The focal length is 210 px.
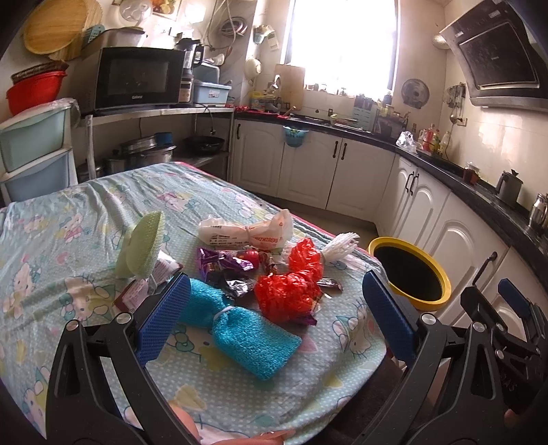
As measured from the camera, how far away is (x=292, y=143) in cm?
144.5

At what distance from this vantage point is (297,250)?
0.957 feet

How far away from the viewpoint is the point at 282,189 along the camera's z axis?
1.699m

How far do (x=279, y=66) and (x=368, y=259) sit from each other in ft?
6.705

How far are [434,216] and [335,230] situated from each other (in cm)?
91.7

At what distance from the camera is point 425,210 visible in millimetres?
782

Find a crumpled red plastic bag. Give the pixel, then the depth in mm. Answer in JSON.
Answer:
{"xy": [291, 294], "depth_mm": 219}

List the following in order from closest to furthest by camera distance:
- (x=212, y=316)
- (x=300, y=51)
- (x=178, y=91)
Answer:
(x=212, y=316), (x=178, y=91), (x=300, y=51)

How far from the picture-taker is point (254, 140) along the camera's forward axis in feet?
5.147

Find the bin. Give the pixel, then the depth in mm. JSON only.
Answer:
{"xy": [397, 241], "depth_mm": 559}

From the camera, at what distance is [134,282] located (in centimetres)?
21.3

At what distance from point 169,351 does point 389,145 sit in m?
1.615

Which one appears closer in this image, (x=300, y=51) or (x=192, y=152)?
(x=192, y=152)

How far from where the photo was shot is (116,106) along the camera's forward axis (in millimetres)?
558

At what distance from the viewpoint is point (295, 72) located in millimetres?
1692

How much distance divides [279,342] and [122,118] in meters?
0.908

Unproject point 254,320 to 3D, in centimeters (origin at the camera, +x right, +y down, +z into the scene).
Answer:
(-2.1, 11.2, 21.2)

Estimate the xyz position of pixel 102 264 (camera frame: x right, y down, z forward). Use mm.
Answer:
(-281, 76, 256)

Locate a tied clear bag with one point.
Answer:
(339, 246)

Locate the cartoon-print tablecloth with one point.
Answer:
(69, 223)

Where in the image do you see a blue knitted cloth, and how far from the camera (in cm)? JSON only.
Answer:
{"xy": [247, 332], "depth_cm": 19.5}

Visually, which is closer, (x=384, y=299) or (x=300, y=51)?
(x=384, y=299)

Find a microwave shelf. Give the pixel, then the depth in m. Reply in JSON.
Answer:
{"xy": [162, 113], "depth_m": 0.824}
